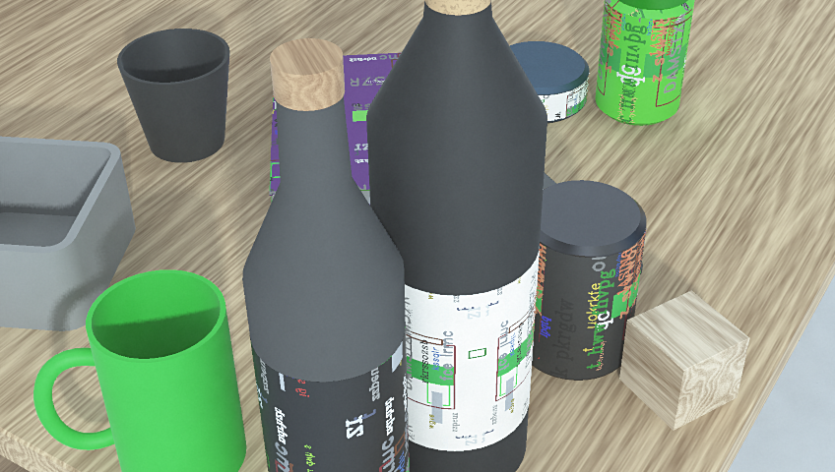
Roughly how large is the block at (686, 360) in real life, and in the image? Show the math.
Physical size: about 8.0 cm
Endpoints: (639, 315), (729, 401)
Size in pixels = sqrt((729 - 639)^2 + (401 - 315)^2) = 124 px
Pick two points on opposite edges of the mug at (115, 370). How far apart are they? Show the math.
Physical size: about 10.4 cm
Endpoints: (39, 370), (234, 370)
Size in pixels = 234 - 39 = 195 px
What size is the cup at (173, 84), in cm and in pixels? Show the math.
Physical size: about 10.8 cm
Endpoints: (173, 29), (173, 161)
Size in pixels = 161 - 29 = 132 px
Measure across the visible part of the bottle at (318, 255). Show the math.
Physical size: about 7.0 cm
Endpoints: (247, 258), (400, 253)
Size in pixels = sqrt((400 - 247)^2 + (258 - 253)^2) = 153 px
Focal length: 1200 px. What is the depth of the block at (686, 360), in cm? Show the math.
Depth = focal length * physical size / size in pixels = 1200 * 8.0 / 124 = 77.4 cm
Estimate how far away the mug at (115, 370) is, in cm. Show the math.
Depth = focal length * physical size / size in pixels = 1200 * 10.4 / 195 = 64.0 cm
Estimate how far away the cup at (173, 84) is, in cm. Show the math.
Depth = focal length * physical size / size in pixels = 1200 * 10.8 / 132 = 98.2 cm
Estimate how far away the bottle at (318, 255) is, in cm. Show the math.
Depth = focal length * physical size / size in pixels = 1200 * 7.0 / 153 = 54.9 cm
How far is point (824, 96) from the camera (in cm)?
102.7
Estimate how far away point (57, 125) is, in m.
1.01
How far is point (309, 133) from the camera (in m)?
0.50
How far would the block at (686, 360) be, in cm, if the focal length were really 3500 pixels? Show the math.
Depth = focal length * physical size / size in pixels = 3500 * 8.0 / 124 = 225.8 cm
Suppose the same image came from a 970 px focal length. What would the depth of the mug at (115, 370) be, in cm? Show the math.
Depth = focal length * physical size / size in pixels = 970 * 10.4 / 195 = 51.7 cm
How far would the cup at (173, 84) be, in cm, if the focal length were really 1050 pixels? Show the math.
Depth = focal length * physical size / size in pixels = 1050 * 10.8 / 132 = 85.9 cm
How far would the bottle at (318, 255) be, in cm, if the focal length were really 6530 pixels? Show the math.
Depth = focal length * physical size / size in pixels = 6530 * 7.0 / 153 = 298.8 cm
